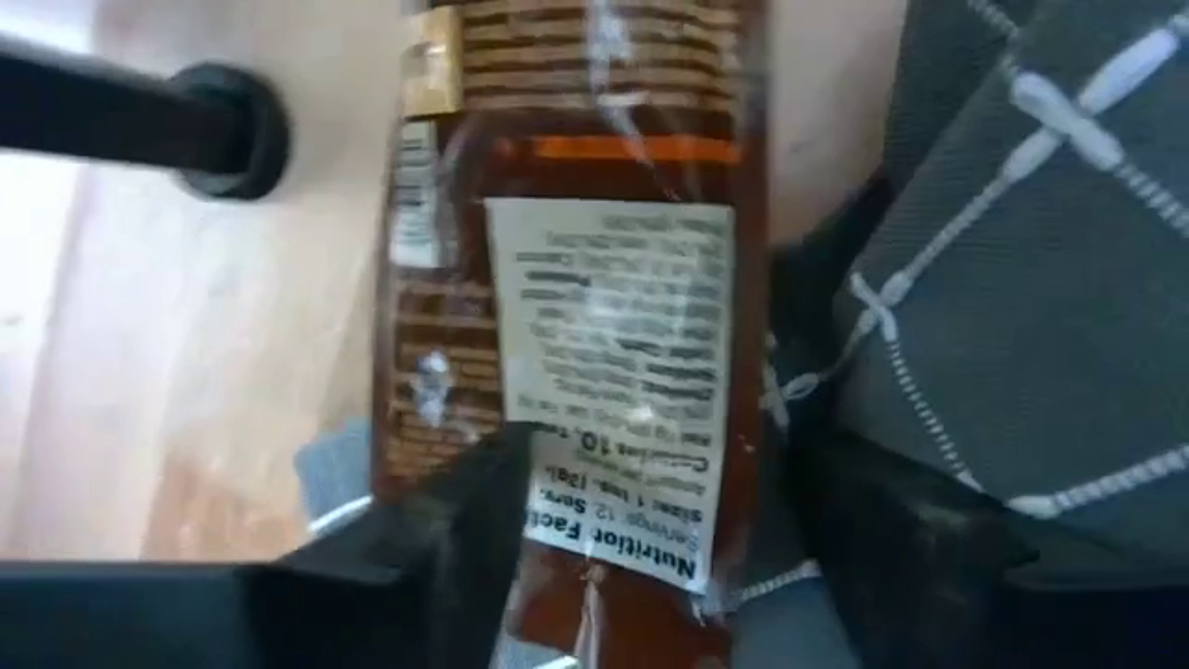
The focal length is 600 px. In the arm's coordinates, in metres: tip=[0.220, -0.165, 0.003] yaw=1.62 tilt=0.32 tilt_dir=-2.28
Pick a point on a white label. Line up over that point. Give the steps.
White label: at (604, 354)
Spot straight below the gripper: (654, 444)
Gap right in the picture ≈ -0.007 m
Gap up in the picture ≈ 0.018 m
Picture right, in the arm's axes = (cos(yaw), sin(yaw)) = (cos(1.62), sin(1.62)) = (-0.049, 0.999)
Picture up, in the arm's axes = (-sin(yaw), cos(yaw)) = (-0.999, -0.049)
Move = gap right × picture right + gap up × picture up = -0.007 × (-0.049, 0.999) + 0.018 × (-0.999, -0.049) = (-0.018, -0.008) m
Goal = tip + move = (0.220, -0.165) + (-0.018, -0.008) = (0.202, -0.173) m
Distance to move = √((-0.018)² + (-0.008)²) = 0.01970 m
Lined up before the move (within 0.02 m)? 0.01970 < 0.02, so yes
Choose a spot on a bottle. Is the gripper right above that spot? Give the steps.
Bottle: at (578, 279)
Spot straight below the gripper: (654, 444)
Gap right in the picture ≈ -0.012 m
Gap up in the picture ≈ 0.031 m
Picture right, in the arm's axes = (cos(yaw), sin(yaw)) = (cos(1.62), sin(1.62)) = (-0.049, 0.999)
Picture up, in the arm's axes = (-sin(yaw), cos(yaw)) = (-0.999, -0.049)
Move = gap right × picture right + gap up × picture up = -0.012 × (-0.049, 0.999) + 0.031 × (-0.999, -0.049) = (-0.030, -0.014) m
Goal = tip + move = (0.220, -0.165) + (-0.030, -0.014) = (0.190, -0.179) m
Distance to move = √((-0.030)² + (-0.014)²) = 0.033 m
Lined up (within 0.02 m)? 0.033 ≥ 0.02, so no
